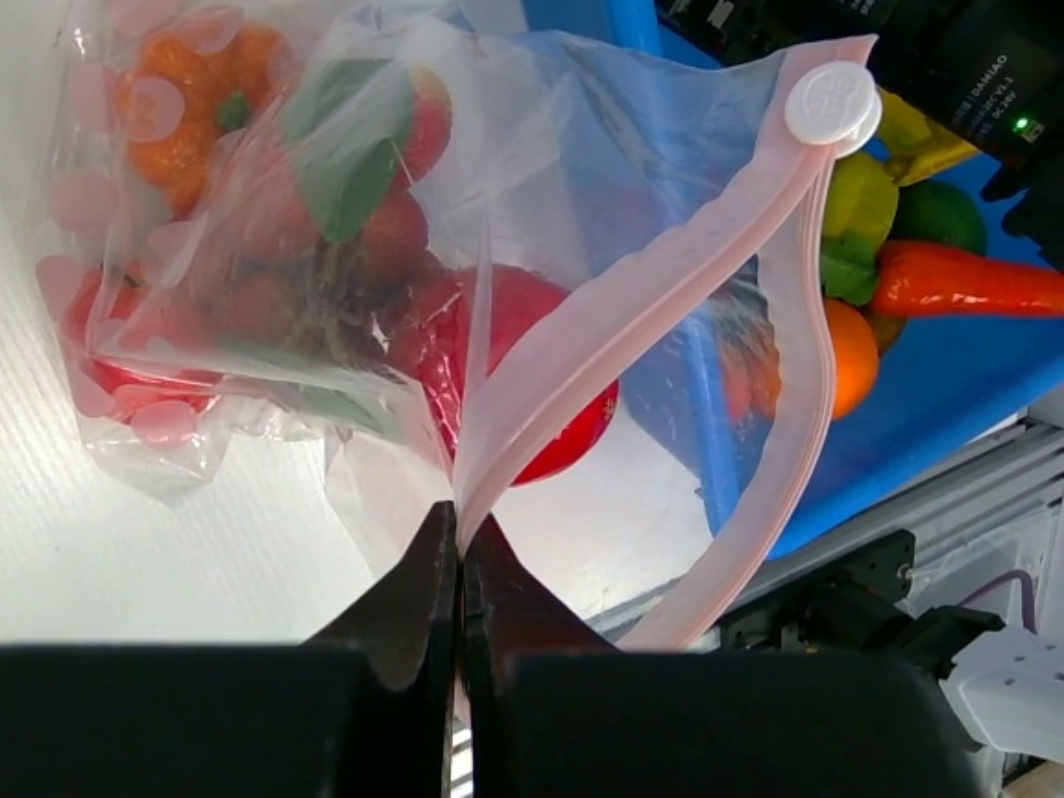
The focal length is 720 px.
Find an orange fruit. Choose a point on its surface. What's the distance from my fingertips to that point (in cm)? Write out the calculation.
Where the fingertips would meet: pixel (466, 519), depth ≈ 14.9 cm
Orange fruit: pixel (856, 353), depth ≈ 38.4 cm
Ahead = object depth - fingertip depth = 38.4 - 14.9 = 23.5 cm
Right of the fingertips ≈ 20.6 cm
Down from the fingertips ≈ -5.8 cm
Distance = √(ahead² + right² + down²) = √(23.5² + 20.6² + (-5.8)²) = 31.8 cm
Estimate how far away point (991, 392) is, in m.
0.39
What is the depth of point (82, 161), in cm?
29.3
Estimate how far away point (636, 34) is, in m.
0.25
